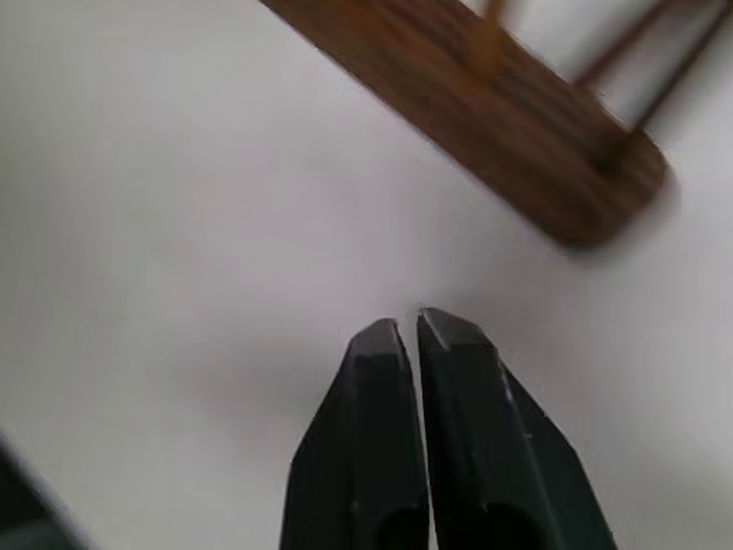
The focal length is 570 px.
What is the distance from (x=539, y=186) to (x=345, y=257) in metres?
0.05

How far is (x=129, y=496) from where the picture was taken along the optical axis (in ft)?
0.37

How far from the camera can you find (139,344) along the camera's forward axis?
122mm

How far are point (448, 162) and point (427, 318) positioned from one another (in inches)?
2.35

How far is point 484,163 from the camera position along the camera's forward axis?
5.46 inches

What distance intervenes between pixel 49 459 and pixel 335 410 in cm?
8.2

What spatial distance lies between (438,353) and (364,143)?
0.08 meters

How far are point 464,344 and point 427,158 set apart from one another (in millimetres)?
73

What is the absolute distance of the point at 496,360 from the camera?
0.07 m

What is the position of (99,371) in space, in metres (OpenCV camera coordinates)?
(-0.059, 0.021, 0.122)

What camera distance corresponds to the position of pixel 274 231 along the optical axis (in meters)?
0.13

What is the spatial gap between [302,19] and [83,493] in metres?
0.13

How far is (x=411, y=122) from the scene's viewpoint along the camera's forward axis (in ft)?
0.47

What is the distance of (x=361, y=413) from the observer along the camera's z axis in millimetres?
66

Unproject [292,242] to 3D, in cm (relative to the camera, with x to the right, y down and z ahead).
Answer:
(-1.7, -0.7, 13.0)

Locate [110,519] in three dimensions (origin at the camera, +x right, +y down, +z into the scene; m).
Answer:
(-0.052, 0.050, 0.112)

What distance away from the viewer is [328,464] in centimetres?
6.4

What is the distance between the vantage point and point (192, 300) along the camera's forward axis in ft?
0.41
